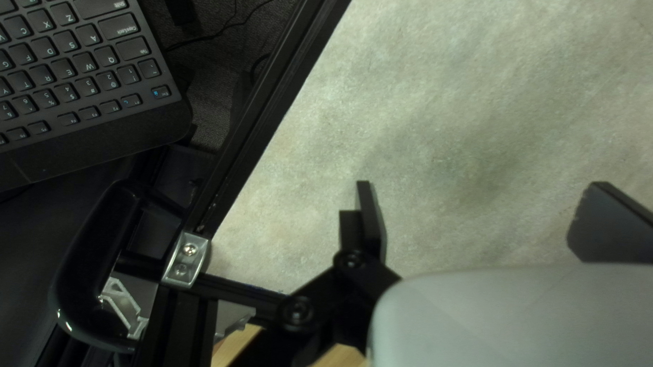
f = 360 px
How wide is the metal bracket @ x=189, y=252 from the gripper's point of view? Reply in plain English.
Probably around 20 millimetres.
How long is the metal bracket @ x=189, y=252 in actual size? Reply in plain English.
It measures roughly 34 millimetres.
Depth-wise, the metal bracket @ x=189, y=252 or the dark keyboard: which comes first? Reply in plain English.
Going with the metal bracket.
